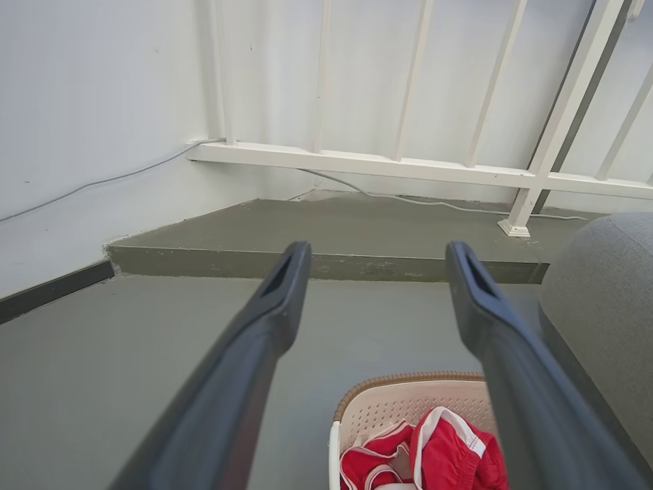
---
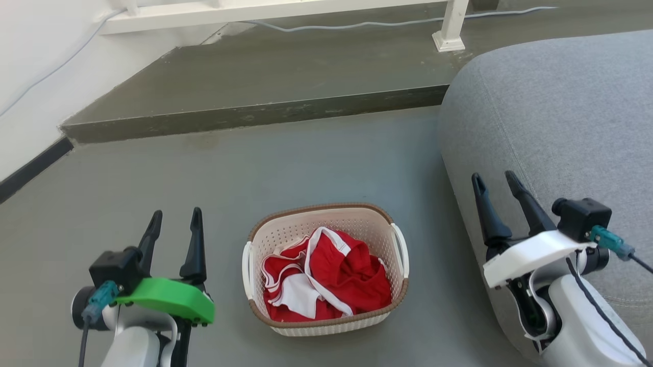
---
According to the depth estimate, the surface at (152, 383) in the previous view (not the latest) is 0.58 m from the camera.
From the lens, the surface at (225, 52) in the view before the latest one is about 0.67 m away.
